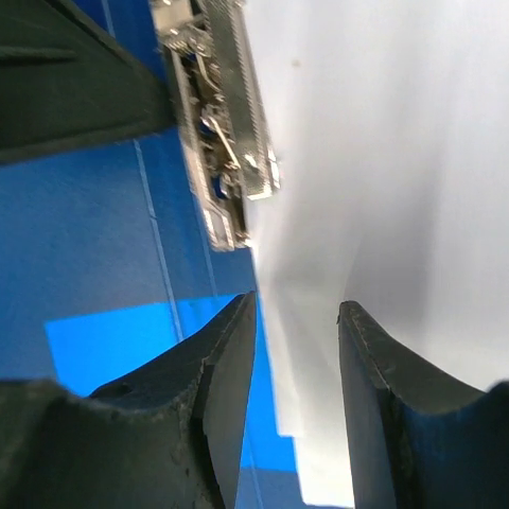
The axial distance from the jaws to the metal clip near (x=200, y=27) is 6.5 cm.
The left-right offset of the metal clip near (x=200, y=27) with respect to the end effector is 3.0 cm left.
